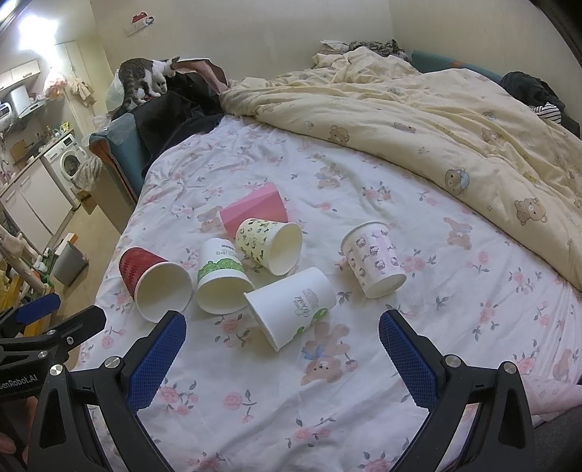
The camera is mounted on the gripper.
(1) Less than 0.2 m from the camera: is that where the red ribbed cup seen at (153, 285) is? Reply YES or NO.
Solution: NO
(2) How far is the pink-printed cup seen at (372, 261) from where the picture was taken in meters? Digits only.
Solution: 0.246
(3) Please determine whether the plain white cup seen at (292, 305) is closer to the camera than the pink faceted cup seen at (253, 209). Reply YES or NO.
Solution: YES
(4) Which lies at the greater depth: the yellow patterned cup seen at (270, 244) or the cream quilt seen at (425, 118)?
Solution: cream quilt
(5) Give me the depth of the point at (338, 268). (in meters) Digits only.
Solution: 0.308
